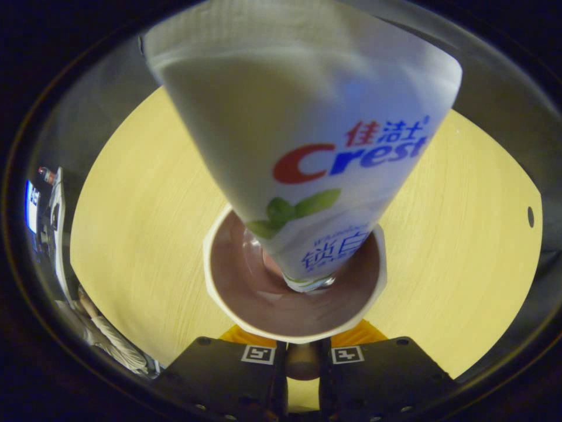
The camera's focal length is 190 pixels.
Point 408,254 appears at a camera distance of 6.9 inches.
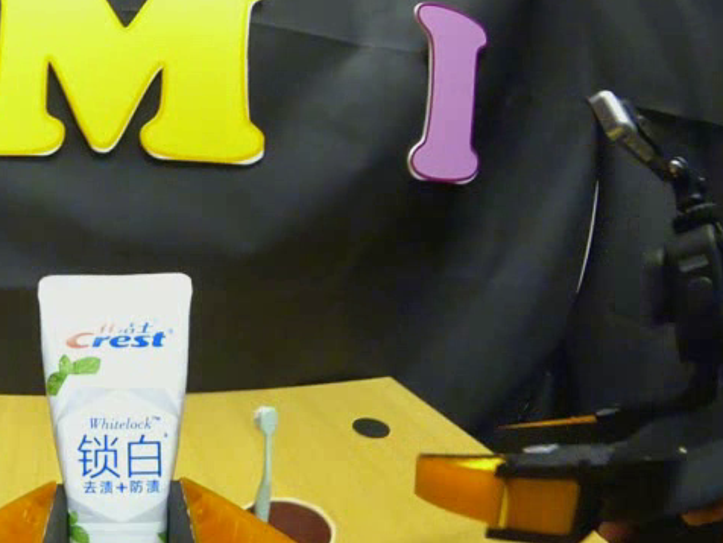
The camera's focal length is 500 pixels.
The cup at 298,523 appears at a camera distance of 11.6 inches.
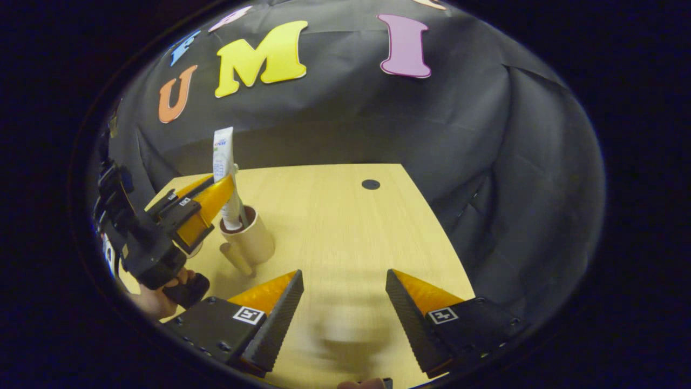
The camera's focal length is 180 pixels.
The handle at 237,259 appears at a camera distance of 8.7 inches.
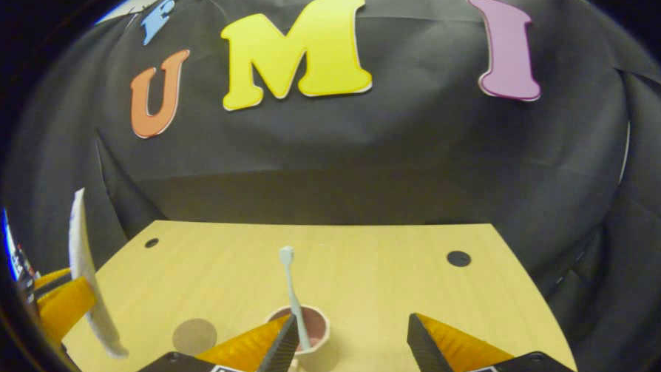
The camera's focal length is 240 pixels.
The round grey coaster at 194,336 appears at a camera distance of 10.4 inches.
